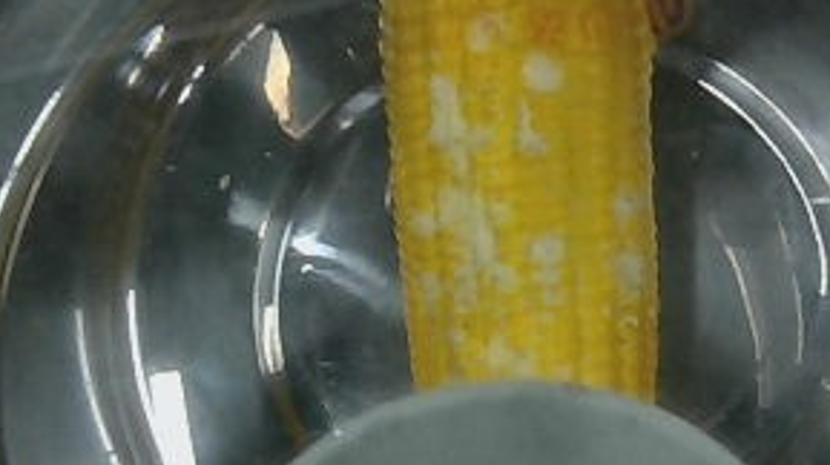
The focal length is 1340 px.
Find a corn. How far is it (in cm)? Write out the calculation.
Pixel: (518, 44)
Edges: (393, 153), (651, 149)
Apparent span = √((651 - 393)² + (153 - 149)²) = 258 px
True span ≈ 4.8 cm
Distance = focal length · true span / apparent span = 1340 · 4.8 / 258 = 24.9 cm
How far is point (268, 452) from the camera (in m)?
0.309
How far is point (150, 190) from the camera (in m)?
0.284
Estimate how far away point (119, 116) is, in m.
0.263
